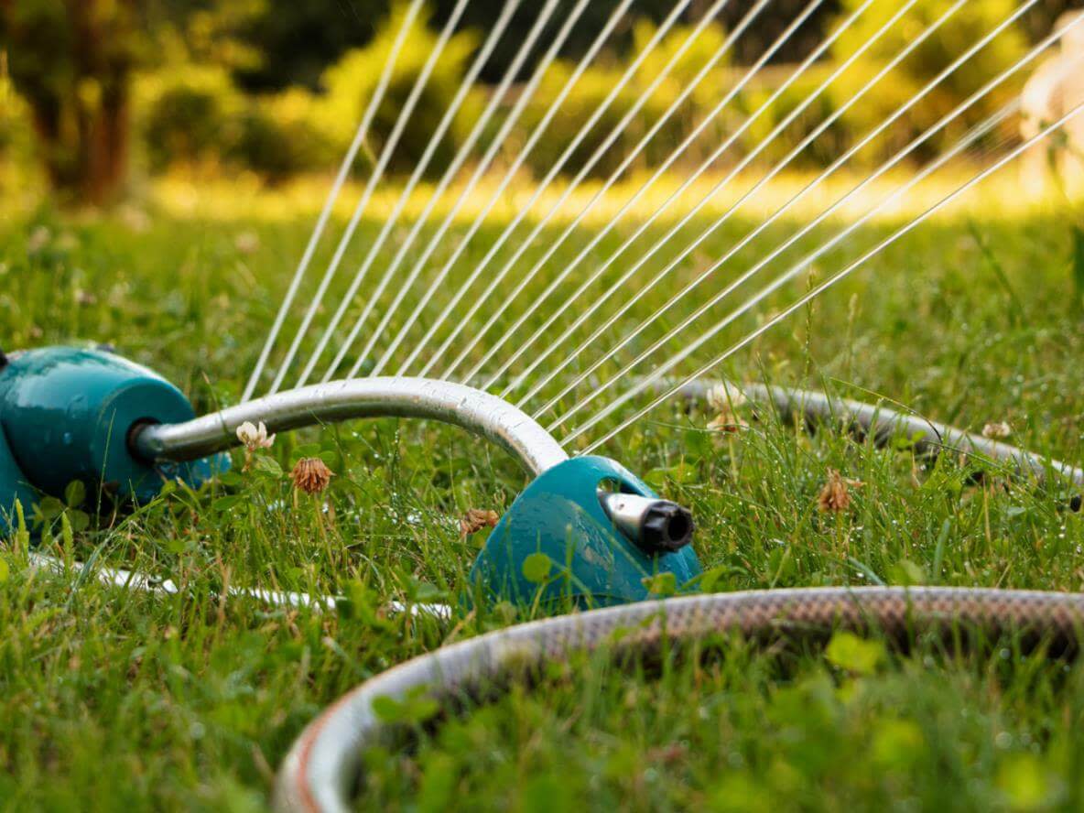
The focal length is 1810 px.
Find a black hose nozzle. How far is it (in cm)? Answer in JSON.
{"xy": [649, 522], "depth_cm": 80.1}
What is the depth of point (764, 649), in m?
0.773
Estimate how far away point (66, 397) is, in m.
1.011
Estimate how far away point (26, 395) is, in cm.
101.6
